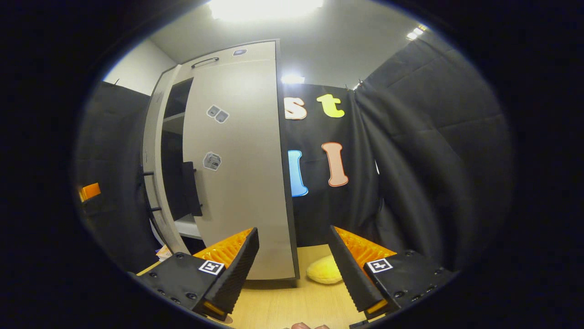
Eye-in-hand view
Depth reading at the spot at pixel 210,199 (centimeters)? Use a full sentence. From the viewpoint of this photo, the spot at pixel 210,199 is 30.0 cm away.
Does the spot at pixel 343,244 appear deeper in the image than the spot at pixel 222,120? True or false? false
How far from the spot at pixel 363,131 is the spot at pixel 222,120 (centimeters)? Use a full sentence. The straight-line distance between the spot at pixel 222,120 and the spot at pixel 363,131 is 100.5 cm.
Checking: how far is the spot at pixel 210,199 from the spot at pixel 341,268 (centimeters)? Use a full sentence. The segment joining the spot at pixel 210,199 and the spot at pixel 341,268 has a length of 31.8 cm.
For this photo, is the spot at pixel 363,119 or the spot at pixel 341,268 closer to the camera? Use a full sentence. Of the spot at pixel 363,119 and the spot at pixel 341,268, the one in front from the camera's view is the spot at pixel 341,268.
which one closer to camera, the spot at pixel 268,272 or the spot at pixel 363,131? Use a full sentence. In the depth comparison of the spot at pixel 268,272 and the spot at pixel 363,131, the closer one is the spot at pixel 268,272.
